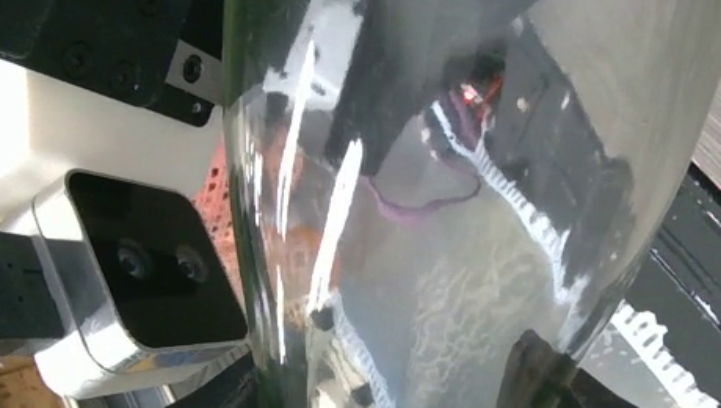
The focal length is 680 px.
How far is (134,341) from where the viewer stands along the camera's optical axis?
131mm

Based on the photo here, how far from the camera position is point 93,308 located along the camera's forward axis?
0.133 m

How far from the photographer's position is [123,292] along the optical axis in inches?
5.40

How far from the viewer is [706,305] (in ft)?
1.458

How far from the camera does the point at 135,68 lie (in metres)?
0.126

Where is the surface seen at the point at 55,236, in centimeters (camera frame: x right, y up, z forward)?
(-6.0, -0.7, 14.0)

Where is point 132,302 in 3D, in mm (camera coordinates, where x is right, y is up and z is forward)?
(-45, -20, 138)

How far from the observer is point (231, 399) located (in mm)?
101

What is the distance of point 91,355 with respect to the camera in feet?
0.431

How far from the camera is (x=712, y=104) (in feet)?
1.398

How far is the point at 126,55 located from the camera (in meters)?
0.124
